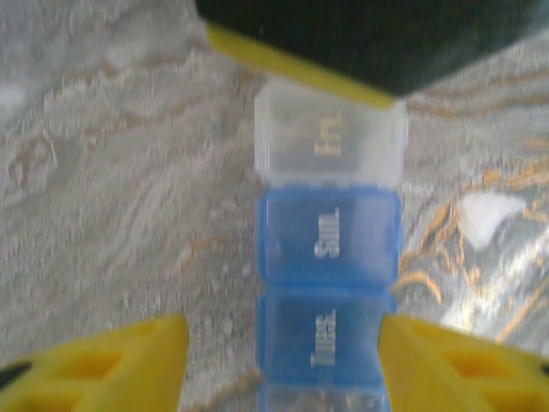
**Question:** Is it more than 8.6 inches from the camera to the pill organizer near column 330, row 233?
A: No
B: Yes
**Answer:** A

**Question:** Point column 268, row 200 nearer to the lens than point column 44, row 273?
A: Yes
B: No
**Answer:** A

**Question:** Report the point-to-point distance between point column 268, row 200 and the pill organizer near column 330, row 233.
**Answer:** 0.8 inches.

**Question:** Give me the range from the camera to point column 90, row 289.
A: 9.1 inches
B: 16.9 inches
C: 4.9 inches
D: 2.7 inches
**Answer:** C

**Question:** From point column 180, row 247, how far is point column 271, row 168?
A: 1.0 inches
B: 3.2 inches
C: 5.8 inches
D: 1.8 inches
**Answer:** D

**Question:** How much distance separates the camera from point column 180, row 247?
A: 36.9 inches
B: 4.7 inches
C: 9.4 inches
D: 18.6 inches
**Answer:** B

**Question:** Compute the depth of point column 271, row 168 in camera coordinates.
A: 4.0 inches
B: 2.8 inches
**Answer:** A

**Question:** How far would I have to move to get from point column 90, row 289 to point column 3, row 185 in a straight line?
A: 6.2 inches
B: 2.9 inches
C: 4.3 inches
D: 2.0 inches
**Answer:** D

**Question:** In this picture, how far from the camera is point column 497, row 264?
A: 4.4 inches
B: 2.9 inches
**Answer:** A

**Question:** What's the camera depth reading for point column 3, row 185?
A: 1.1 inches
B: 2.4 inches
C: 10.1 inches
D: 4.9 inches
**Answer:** D

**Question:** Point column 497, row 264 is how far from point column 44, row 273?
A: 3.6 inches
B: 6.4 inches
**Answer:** B

